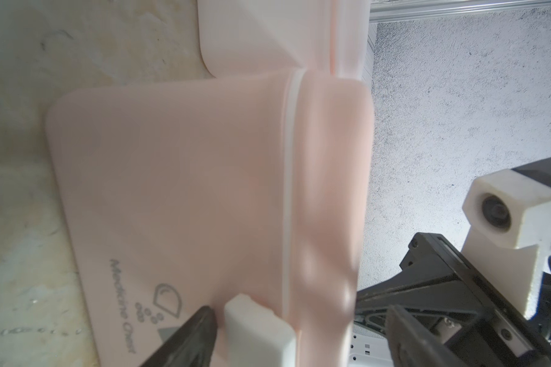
[request] How far laterally do the gripper fingers have to travel to be aligned with the white latch located at (258, 330)?
[reply] Left 1.3 centimetres
